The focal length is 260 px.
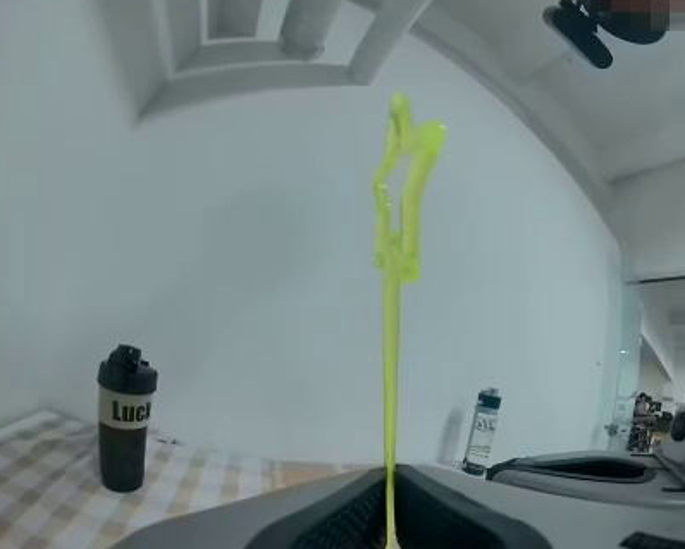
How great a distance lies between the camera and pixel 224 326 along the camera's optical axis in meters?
0.546

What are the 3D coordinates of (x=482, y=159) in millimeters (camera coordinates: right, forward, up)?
(534, 935, 487)

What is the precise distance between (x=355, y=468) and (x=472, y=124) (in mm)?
1295

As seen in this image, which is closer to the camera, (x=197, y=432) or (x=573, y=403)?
(x=197, y=432)

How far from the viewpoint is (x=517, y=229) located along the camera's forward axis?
928mm

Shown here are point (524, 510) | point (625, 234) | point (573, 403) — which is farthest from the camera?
point (625, 234)

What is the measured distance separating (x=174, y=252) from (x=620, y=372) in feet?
8.591

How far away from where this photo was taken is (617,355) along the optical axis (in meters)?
1.188

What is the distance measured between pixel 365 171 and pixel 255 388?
0.627 meters

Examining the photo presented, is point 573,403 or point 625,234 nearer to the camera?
point 573,403

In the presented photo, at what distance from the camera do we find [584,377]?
3.167ft

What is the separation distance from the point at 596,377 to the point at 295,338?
175.0 cm

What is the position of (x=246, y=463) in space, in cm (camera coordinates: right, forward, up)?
(-21.6, 44.4, -37.5)

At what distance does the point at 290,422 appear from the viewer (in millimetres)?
532

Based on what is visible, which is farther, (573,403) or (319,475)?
(573,403)

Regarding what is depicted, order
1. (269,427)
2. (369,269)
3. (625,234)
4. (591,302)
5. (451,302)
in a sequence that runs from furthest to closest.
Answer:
1. (625,234)
2. (591,302)
3. (451,302)
4. (369,269)
5. (269,427)

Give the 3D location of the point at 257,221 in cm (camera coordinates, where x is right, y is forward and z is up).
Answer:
(-19.7, 61.6, 12.6)

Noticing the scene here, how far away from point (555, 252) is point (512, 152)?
52.2cm

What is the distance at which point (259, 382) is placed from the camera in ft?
1.762

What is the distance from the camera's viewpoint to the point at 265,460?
0.477m

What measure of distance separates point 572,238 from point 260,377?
63.60 inches

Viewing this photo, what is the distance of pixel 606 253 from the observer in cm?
131.6

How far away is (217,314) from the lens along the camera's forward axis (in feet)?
1.796
